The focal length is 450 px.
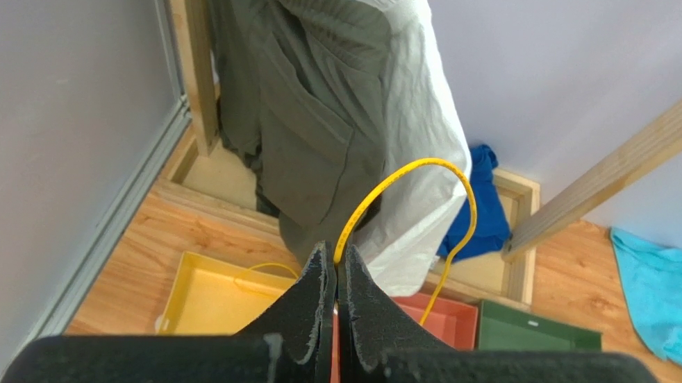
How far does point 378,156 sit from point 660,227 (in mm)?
670

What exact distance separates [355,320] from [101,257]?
67.2 cm

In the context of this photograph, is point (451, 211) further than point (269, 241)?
No

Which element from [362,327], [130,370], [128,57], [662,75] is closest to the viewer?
[130,370]

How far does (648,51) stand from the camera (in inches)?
20.33

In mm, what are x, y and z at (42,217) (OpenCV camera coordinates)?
(-364, 32, 543)

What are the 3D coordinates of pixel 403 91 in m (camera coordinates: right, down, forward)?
(0.049, -0.080, 0.361)

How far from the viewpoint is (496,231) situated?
0.707m

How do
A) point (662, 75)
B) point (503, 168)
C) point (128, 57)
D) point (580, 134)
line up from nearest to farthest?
point (662, 75)
point (128, 57)
point (580, 134)
point (503, 168)

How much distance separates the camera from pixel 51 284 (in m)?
0.608

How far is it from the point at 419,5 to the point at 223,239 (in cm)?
46.1

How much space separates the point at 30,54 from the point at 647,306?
928 mm

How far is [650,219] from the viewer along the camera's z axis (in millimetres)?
750

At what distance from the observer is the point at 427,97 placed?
33.6 cm

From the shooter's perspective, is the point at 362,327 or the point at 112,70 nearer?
the point at 362,327

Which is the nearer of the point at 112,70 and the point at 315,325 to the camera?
the point at 315,325

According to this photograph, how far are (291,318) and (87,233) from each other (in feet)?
2.235

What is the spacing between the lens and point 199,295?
2.038ft

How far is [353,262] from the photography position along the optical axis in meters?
0.124

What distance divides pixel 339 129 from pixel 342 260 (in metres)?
0.240

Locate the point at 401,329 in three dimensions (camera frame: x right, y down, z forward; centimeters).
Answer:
(1.1, 2.5, 8.1)

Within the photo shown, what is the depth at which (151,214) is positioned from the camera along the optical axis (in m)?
0.664

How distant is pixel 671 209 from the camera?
716 millimetres
